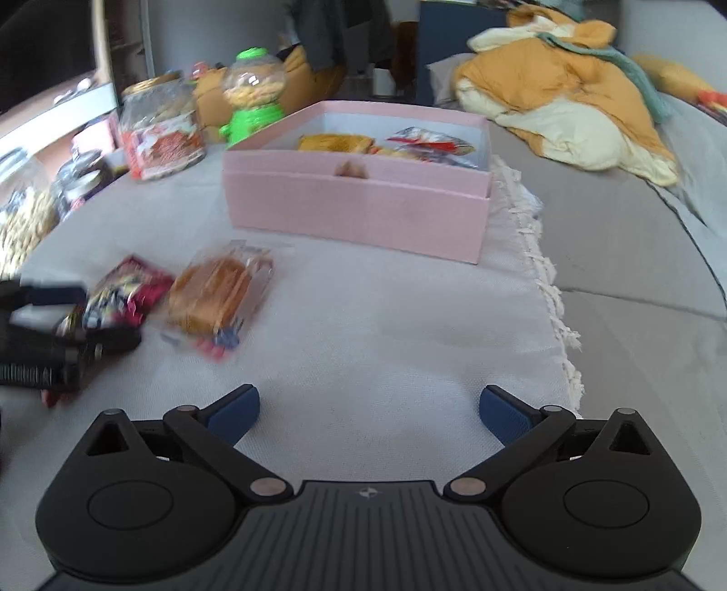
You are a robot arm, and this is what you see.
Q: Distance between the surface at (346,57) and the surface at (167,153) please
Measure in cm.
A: Roughly 113.8 centimetres in a straight line.
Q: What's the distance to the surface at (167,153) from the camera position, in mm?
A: It's roughly 357 millimetres from the lens.
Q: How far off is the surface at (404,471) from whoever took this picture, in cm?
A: I'd estimate 12.9 centimetres.
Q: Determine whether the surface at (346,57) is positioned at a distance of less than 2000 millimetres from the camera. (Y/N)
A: Y
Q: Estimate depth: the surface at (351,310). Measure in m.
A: 0.196 metres from the camera.
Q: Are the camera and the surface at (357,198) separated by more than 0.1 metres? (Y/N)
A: Y
